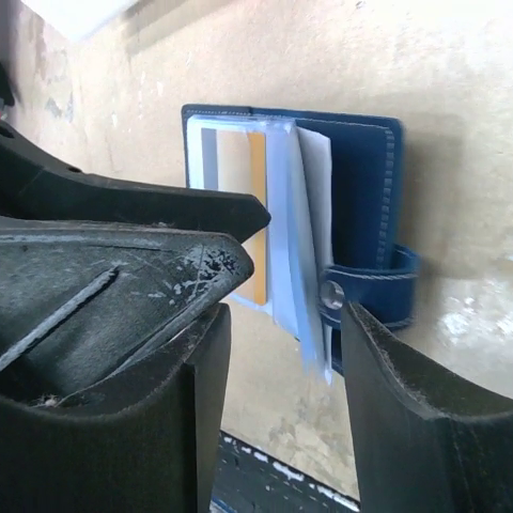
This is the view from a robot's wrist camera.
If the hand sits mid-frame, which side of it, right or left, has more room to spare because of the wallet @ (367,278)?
left
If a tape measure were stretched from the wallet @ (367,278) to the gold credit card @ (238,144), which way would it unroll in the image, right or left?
left
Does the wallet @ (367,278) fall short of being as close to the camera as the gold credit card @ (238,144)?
no
